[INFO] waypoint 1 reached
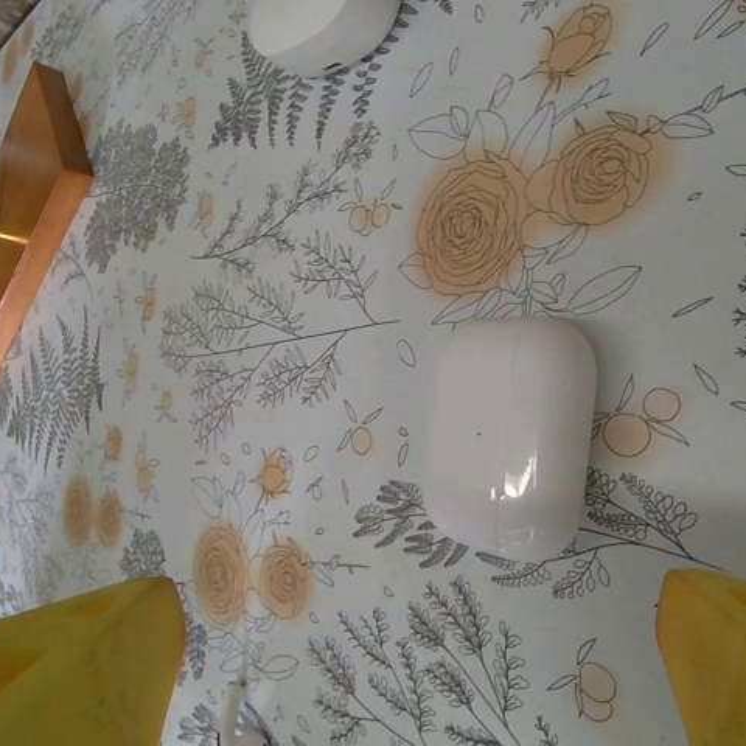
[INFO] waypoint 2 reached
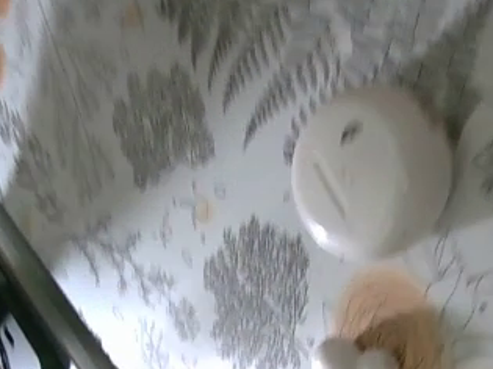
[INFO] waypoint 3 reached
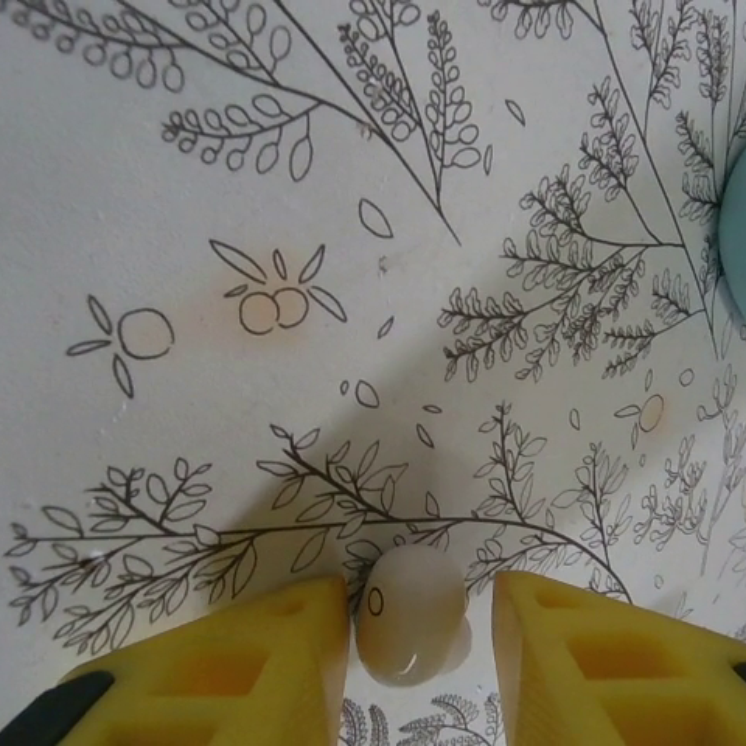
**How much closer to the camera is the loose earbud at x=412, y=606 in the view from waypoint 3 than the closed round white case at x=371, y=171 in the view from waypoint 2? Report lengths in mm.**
74 millimeters

